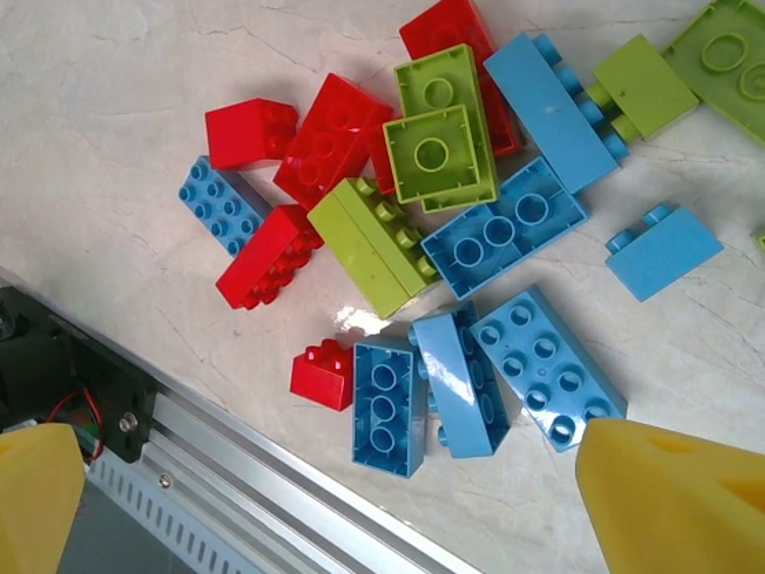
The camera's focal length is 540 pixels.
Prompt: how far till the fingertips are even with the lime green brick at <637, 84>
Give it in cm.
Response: The gripper's remaining advance to be level with the lime green brick at <637, 84> is 12.8 cm.

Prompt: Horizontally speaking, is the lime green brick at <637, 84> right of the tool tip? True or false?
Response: true

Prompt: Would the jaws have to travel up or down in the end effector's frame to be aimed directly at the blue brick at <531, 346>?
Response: In gripper coordinates, the vertical direction toward the blue brick at <531, 346> is down.

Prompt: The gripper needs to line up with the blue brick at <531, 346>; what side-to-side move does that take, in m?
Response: The sideways correction needed to align the end effector with the blue brick at <531, 346> is 0.087 m to the right.

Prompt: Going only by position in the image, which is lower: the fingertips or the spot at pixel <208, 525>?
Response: The spot at pixel <208, 525> is lower in the image.

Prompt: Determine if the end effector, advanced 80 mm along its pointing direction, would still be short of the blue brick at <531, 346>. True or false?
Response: true

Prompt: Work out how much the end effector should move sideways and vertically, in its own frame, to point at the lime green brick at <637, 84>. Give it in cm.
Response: To center the lime green brick at <637, 84> on the tool axis, the gripper moves 11.1 cm to the right and 4.0 cm up.

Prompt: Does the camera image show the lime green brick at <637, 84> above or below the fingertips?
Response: In the camera image, the lime green brick at <637, 84> is above the fingertips.

